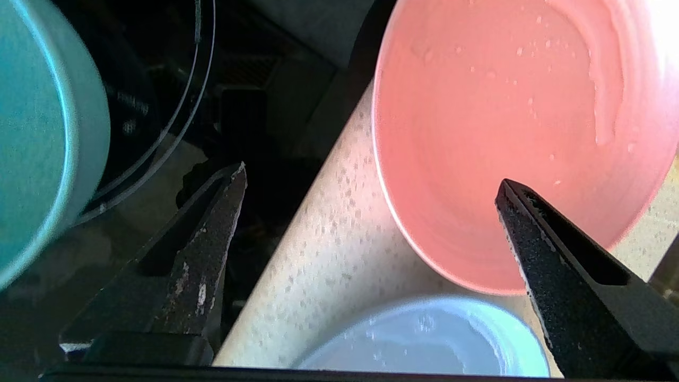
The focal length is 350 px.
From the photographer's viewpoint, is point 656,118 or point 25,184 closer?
point 25,184

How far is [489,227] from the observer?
0.629 feet

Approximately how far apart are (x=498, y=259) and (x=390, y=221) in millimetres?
68

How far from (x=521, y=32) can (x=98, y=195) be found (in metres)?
0.213

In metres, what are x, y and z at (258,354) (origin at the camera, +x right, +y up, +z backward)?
(-0.042, -0.081, -0.173)

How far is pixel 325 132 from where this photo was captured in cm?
16.0

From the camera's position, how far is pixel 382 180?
164 millimetres

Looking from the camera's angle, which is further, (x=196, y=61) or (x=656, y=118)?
(x=656, y=118)

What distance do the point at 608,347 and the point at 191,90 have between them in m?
0.151

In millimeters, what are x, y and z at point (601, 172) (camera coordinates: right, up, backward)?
(167, 15, -217)

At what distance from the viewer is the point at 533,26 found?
0.586 feet

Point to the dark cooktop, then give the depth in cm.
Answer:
(159,106), 13.6 cm

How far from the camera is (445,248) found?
0.177 meters

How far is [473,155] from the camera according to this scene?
0.603 feet

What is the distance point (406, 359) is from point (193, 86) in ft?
0.612

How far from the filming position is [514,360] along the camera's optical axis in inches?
8.88

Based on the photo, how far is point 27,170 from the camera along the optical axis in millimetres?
120
